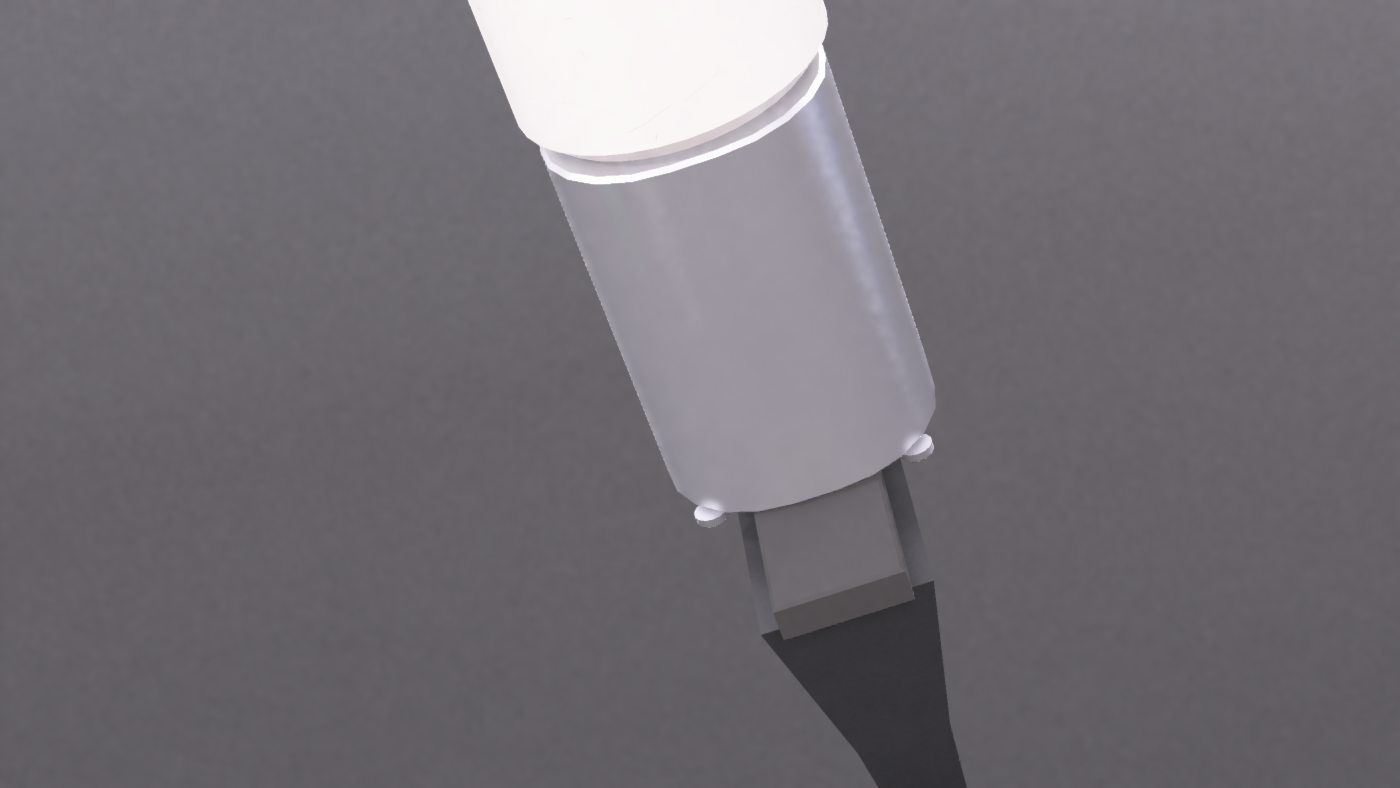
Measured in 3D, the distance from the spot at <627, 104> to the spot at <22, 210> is 1.141 meters.
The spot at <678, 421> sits 0.420 meters from the camera.
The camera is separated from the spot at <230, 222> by 1.459 meters.
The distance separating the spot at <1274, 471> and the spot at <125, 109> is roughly 0.737 meters.
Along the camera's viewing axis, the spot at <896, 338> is 0.420 meters out.
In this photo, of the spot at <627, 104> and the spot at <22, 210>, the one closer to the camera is the spot at <627, 104>.
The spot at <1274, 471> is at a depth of 1.163 meters.
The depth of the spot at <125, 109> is 1.638 meters.
